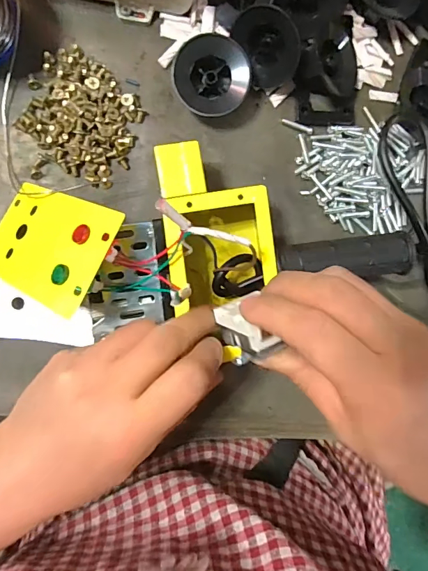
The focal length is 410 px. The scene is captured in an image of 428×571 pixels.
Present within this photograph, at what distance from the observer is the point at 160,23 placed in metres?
0.261

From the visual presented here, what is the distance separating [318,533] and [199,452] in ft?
0.315

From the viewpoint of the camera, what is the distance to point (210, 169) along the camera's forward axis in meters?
0.275

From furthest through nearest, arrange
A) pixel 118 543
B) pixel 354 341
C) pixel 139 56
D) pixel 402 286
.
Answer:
pixel 402 286 > pixel 139 56 > pixel 118 543 > pixel 354 341

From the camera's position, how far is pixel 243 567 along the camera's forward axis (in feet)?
0.687

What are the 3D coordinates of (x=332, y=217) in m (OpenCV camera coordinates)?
(0.083, -0.048, 0.284)

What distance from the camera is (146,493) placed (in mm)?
258

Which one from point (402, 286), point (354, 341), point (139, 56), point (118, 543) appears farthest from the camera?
point (402, 286)

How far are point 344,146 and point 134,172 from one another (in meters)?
0.145

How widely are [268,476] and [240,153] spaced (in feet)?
0.785

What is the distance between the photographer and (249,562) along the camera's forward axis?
0.212 m

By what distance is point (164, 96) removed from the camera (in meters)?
0.265

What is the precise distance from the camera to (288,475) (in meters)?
0.333

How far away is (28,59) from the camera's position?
0.247m

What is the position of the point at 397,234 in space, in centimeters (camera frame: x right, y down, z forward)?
(11.5, -3.2, 25.5)

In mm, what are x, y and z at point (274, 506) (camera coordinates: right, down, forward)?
(38, 138, 268)

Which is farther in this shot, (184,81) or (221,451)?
(221,451)

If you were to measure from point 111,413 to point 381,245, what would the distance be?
18.2 cm

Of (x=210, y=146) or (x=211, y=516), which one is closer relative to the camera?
(x=211, y=516)

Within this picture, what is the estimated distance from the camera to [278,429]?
0.287 meters

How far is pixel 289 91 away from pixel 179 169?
4.39 inches

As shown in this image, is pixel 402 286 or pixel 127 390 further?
pixel 402 286

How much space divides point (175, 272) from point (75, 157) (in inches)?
4.04
